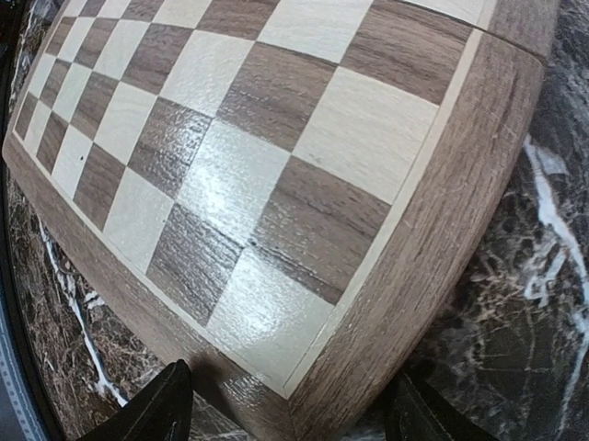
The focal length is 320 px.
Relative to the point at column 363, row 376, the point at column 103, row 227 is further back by 41 mm.
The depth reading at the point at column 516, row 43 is 75 mm.
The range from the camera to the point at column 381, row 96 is 93 mm.
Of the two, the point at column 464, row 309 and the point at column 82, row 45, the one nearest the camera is the point at column 464, row 309.
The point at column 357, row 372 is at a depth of 86 mm.
